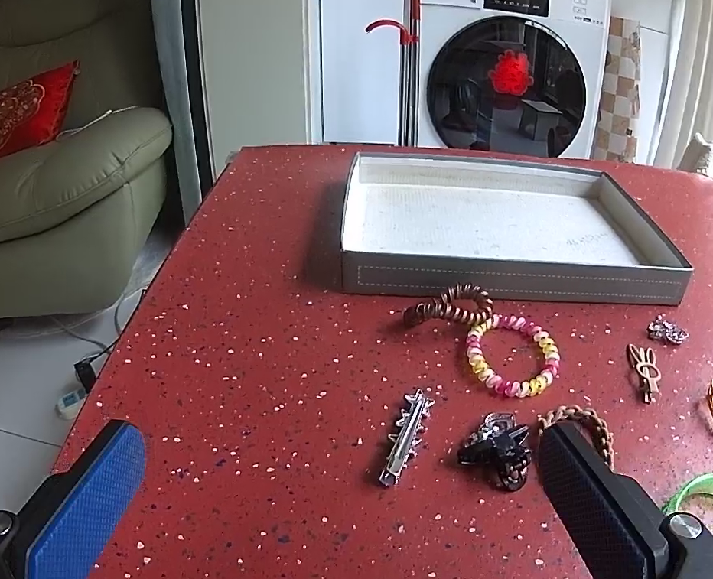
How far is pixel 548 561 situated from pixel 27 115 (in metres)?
1.452

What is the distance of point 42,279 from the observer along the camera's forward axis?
92.2 centimetres

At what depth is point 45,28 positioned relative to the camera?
45.46 inches

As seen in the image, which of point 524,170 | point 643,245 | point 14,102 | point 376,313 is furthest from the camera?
point 14,102

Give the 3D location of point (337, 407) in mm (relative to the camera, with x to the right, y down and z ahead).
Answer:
(-10, 67, 262)

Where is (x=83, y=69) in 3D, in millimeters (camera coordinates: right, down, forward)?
(-854, -696, 1187)

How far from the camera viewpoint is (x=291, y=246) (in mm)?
409

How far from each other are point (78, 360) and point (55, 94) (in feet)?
2.575

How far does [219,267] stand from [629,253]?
37.6cm

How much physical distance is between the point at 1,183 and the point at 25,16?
2.802ft

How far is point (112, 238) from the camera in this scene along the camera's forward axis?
926 millimetres

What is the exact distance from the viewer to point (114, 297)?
40.28 inches

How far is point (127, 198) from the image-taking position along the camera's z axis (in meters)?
0.913

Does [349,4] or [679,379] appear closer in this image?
[679,379]

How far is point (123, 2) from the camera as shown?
46.61 inches

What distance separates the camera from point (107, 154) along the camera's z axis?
0.837 m

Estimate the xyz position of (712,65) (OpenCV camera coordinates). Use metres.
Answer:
(1.006, -0.624, 0.932)

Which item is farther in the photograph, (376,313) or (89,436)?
(376,313)

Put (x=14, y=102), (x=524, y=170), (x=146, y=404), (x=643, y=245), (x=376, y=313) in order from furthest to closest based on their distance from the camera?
(x=14, y=102), (x=524, y=170), (x=643, y=245), (x=376, y=313), (x=146, y=404)

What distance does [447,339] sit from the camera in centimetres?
31.2

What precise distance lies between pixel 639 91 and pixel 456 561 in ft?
5.623

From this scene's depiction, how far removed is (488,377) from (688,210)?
0.450 m
